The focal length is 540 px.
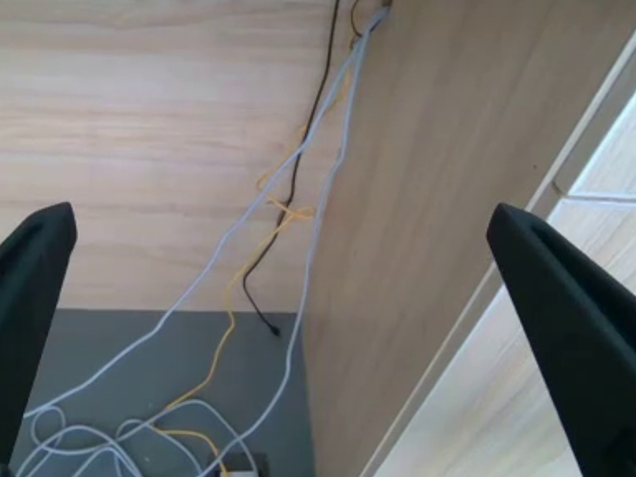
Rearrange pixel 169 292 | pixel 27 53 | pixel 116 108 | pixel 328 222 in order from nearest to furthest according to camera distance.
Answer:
pixel 27 53 < pixel 116 108 < pixel 328 222 < pixel 169 292

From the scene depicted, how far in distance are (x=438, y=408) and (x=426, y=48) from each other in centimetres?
36.8

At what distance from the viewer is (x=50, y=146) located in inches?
33.78

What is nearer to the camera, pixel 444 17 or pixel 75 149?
pixel 444 17

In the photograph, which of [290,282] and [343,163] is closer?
[343,163]

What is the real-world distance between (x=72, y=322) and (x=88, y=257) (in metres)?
0.17

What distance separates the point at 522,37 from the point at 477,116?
0.08 metres

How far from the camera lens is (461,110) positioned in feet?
1.71

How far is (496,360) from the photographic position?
20.50 inches

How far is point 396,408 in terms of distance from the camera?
0.65m

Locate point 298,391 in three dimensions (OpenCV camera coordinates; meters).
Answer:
(-0.039, 0.307, 1.110)

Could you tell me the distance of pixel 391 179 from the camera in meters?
0.69

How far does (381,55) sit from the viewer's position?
73.0 centimetres

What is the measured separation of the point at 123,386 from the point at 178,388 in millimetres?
107

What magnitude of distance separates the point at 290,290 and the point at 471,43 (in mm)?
735

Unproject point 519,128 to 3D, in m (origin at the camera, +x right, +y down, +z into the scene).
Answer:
(0.144, -0.079, 0.431)

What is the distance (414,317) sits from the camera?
0.60 metres

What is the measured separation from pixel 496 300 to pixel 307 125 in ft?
1.68

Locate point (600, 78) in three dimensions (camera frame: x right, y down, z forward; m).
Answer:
(0.161, -0.092, 0.349)

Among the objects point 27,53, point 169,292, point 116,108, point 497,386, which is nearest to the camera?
point 497,386

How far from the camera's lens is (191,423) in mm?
1032

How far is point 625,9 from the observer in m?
0.34
